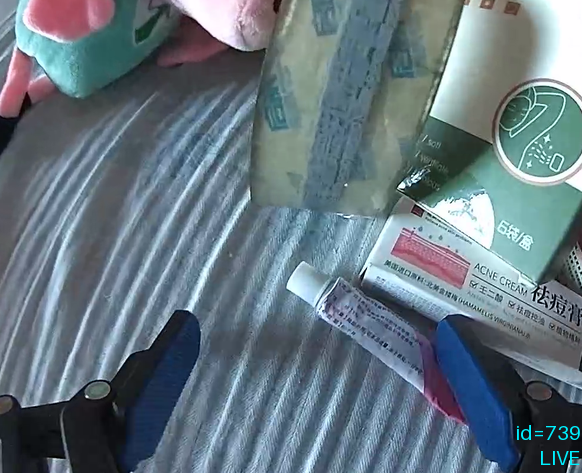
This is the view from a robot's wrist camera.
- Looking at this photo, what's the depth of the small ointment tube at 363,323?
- Maybe 0.113 meters.
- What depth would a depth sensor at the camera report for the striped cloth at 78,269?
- Somewhere near 0.126 meters.
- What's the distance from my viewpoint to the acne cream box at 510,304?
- The acne cream box at 510,304 sits about 0.106 meters away.
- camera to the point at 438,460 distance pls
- 0.101 meters from the camera.
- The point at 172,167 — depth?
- Roughly 0.146 meters from the viewpoint.
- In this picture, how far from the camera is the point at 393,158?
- About 0.103 meters from the camera.
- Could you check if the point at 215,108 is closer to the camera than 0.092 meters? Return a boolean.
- False
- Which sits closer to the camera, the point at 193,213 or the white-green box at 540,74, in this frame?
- The white-green box at 540,74 sits closer.
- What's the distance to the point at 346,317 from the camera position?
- Roughly 0.114 meters from the viewpoint.
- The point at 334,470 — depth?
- It's roughly 0.100 meters from the lens.
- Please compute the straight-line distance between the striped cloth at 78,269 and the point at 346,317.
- Somewhere around 0.103 meters.
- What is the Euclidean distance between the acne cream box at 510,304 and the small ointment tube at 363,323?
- ~0.052 meters
